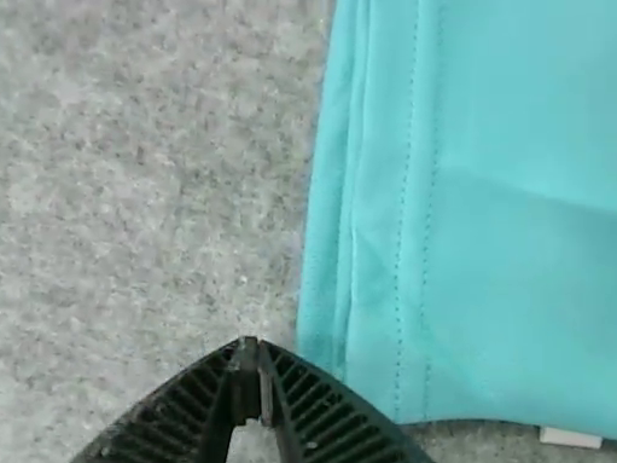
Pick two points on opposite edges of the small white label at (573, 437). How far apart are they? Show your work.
True span ≈ 1.4 cm
Edge pixels: (540, 434), (601, 441)
Span in pixels = sqrt((601 - 540)^2 + (441 - 434)^2) = 61 px
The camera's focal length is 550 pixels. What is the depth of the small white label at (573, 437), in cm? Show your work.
Depth = focal length * true span / span in pixels = 550 * 1.4 / 61 = 12.6 cm
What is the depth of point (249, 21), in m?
0.134
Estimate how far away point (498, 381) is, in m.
0.124
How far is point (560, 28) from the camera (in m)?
0.127
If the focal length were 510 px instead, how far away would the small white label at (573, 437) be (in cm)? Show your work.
Depth = focal length * true span / span in pixels = 510 * 1.4 / 61 = 11.7 cm
